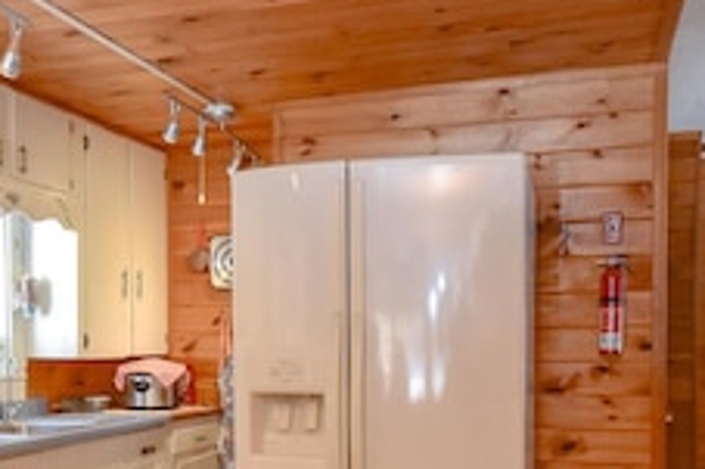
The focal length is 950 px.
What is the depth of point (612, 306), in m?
3.375
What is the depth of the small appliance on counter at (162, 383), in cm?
454.3
